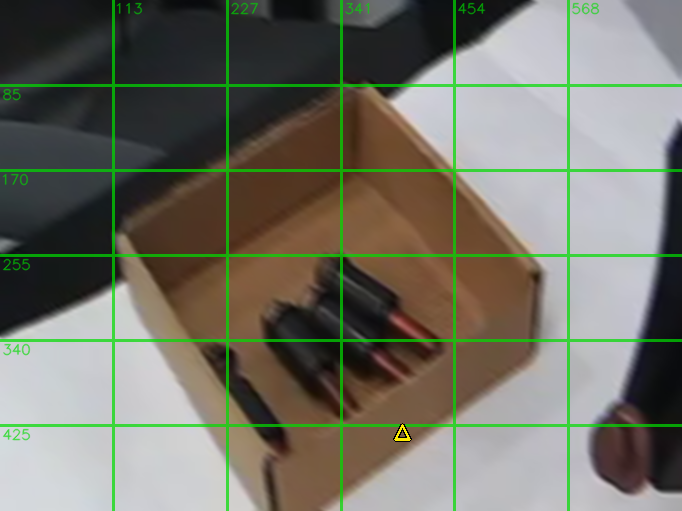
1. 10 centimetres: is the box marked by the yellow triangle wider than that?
Yes
